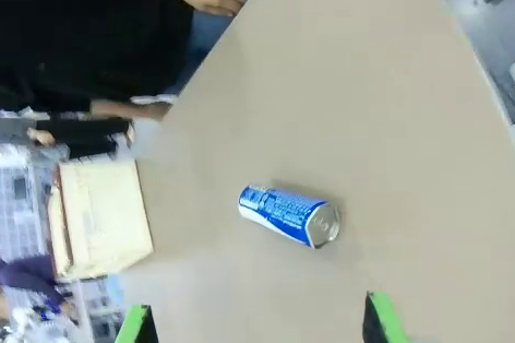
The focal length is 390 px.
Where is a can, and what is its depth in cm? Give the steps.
Pixel: (289, 214)
Edge pixels: (283, 235), (295, 193)
Apparent span = sqrt((295 - 283)^2 + (235 - 193)^2) = 44 px
True span ≈ 4.7 cm
Depth = focal length * true span / apparent span = 390 * 4.7 / 44 = 41.7 cm
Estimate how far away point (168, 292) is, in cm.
85.9
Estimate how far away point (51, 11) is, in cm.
58.6
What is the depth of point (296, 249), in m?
0.473
